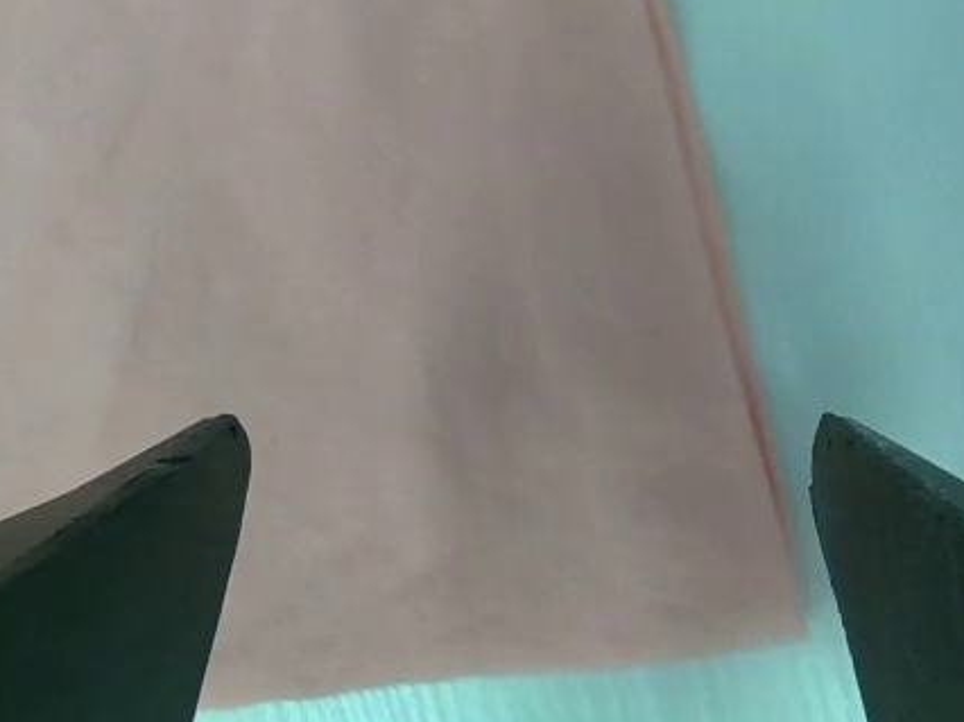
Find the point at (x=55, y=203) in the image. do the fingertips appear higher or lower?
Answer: lower
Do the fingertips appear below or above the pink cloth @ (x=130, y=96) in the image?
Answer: below
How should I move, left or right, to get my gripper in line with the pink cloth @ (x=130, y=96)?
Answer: left
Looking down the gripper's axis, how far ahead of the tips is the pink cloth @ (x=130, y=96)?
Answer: ~96 mm
